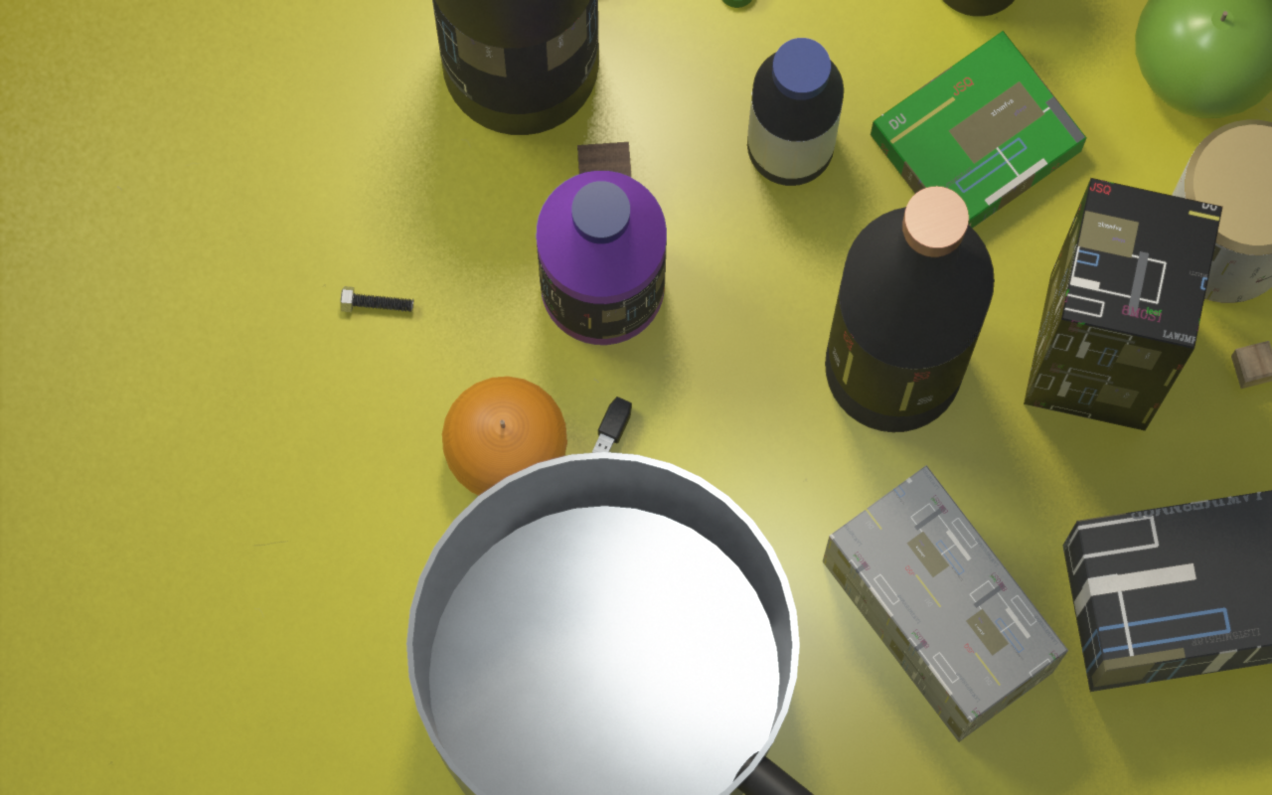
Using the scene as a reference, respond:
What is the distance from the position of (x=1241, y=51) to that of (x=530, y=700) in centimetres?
51.9

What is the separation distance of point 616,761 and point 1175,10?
50.5 centimetres

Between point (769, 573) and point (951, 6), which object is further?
point (951, 6)

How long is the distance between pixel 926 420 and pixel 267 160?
0.393 m

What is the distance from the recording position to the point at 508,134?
2170 millimetres

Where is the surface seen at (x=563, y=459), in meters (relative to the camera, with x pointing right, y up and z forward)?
(-0.037, -0.032, 2.011)

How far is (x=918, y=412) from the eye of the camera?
2.091m

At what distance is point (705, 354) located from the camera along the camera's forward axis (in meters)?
2.142

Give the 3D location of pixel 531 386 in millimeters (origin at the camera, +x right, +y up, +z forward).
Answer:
(-56, 6, 2089)

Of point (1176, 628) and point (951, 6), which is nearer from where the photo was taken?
point (1176, 628)

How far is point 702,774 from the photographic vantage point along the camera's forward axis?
208.6 cm

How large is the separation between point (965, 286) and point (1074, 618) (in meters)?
0.264

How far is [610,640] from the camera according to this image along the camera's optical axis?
2.102m

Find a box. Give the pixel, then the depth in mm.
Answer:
[1123, 304], 1952 mm

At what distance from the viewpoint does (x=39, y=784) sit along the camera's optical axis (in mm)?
2088

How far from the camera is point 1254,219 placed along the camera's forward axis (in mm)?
2046

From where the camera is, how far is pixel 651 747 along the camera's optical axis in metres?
2.089
